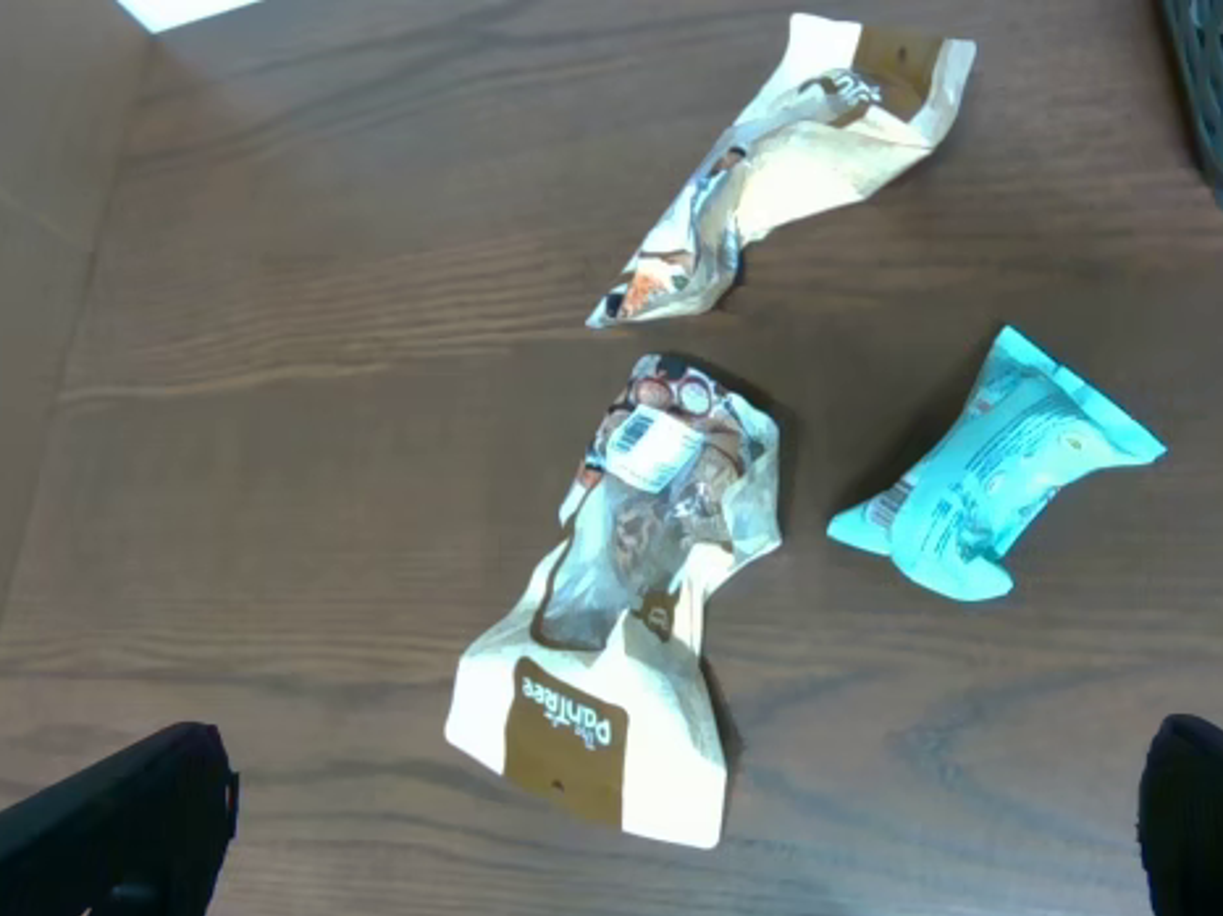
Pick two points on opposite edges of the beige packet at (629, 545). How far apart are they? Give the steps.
Actual size ≈ 22.3 cm
Endpoints: (576, 812), (668, 357)
Apparent size = √((668 − 576)² + (812 − 357)²) = 464 px
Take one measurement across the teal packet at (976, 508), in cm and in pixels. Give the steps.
Actual size ≈ 11.5 cm
Endpoints: (914, 579), (1089, 383)
Apparent size = √((1089 − 914)² + (579 − 383)²) = 263 px
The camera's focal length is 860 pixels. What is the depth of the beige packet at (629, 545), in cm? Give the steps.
Distance = focal length × actual size / apparent size = 860 × 22.3 / 464 = 41.3 cm
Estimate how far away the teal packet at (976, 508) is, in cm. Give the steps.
Distance = focal length × actual size / apparent size = 860 × 11.5 / 263 = 37.6 cm
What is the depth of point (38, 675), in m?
0.545
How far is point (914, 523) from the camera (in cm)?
35.6
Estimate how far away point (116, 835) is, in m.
0.076
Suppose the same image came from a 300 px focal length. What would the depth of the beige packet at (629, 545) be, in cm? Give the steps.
Distance = focal length × actual size / apparent size = 300 × 22.3 / 464 = 14.4 cm
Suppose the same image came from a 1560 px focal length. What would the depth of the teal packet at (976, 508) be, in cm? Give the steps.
Distance = focal length × actual size / apparent size = 1560 × 11.5 / 263 = 68.2 cm
